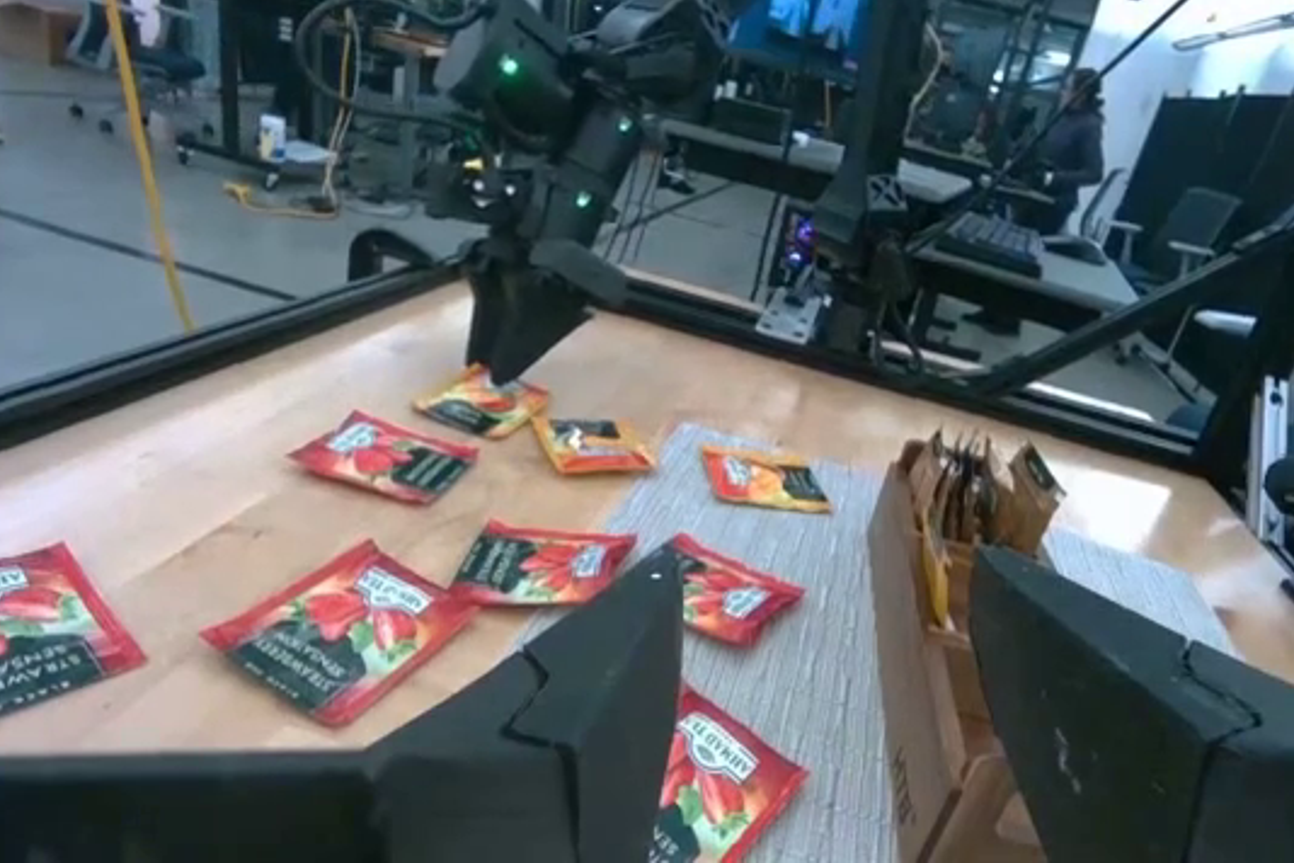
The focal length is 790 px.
Question: Please say whether the red tea sachet at <345, 631> appears left or right of the red strawberry sachet at <49, 643> in the photo.
Answer: right

Question: With fingers that open to 3.2 cm, is the red tea sachet at <345, 631> narrow enough for the gripper to close around it?
Answer: nope

